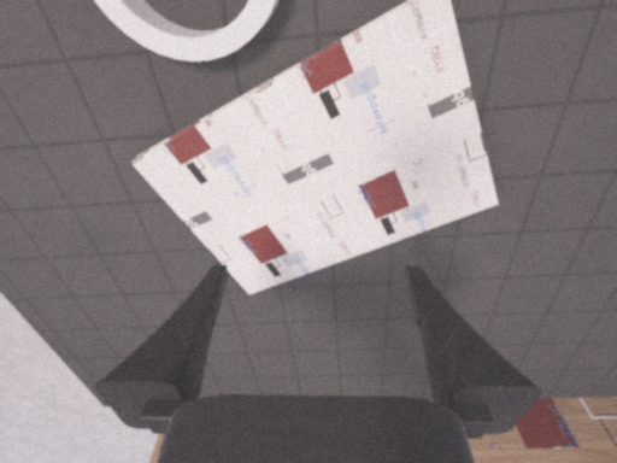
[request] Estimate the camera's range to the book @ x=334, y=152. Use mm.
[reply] Roughly 222mm.
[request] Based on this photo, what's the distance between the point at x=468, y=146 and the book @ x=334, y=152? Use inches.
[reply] Roughly 3.3in.
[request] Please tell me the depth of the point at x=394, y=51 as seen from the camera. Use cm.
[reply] Roughly 18.6cm.
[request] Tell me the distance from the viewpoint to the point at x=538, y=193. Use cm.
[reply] Roughly 24.7cm.
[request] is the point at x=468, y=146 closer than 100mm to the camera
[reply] Nope.
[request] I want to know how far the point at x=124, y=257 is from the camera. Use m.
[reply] Roughly 0.295m.
